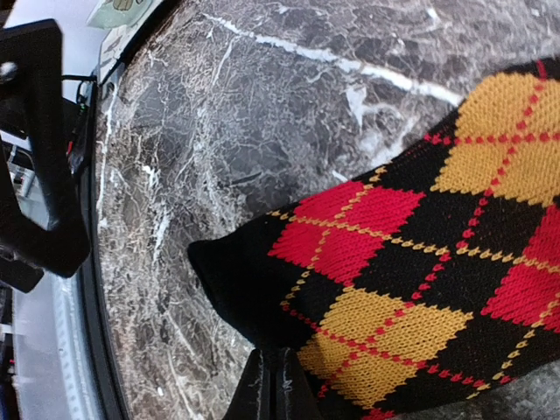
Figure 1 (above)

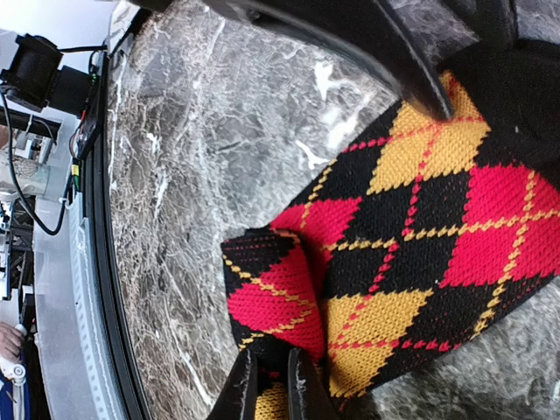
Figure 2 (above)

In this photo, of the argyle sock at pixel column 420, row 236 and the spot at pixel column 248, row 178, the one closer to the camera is the argyle sock at pixel column 420, row 236.
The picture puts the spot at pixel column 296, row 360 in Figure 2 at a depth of 7.8 centimeters.
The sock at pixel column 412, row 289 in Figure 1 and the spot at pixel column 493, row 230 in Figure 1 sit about 2.8 centimeters from each other.
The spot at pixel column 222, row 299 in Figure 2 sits 13.5 centimeters from the camera.
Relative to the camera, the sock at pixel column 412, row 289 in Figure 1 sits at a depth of 7.5 centimeters.
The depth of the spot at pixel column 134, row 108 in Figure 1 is 24.4 centimeters.
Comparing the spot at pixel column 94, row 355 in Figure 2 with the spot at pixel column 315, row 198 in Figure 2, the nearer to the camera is the spot at pixel column 315, row 198 in Figure 2.
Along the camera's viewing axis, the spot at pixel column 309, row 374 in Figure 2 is 7.2 centimeters out.
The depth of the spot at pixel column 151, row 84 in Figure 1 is 23.7 centimeters.
